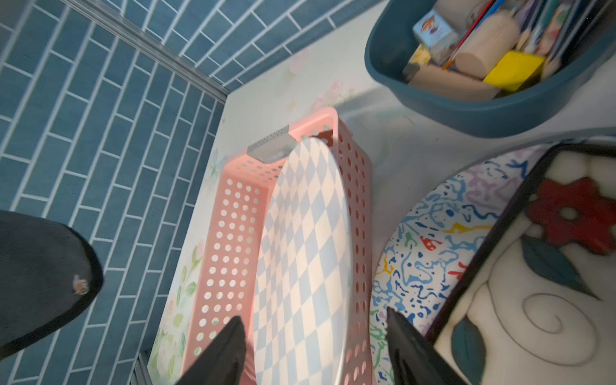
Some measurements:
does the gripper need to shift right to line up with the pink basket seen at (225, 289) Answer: nope
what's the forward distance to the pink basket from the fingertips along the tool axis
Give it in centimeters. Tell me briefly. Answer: Around 15.7 centimetres forward.
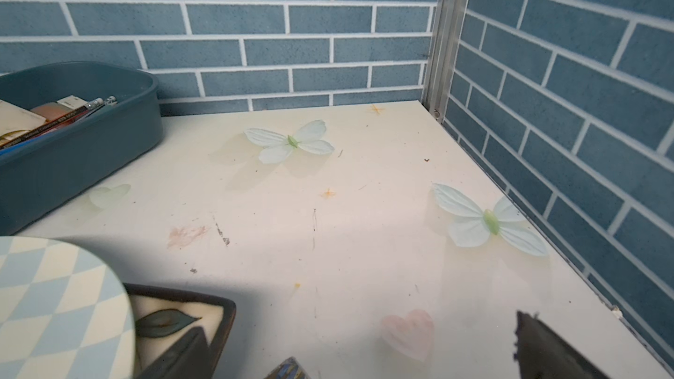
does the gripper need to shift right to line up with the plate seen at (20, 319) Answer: nope
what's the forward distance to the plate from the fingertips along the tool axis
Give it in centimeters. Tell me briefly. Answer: Around 5.5 centimetres forward.
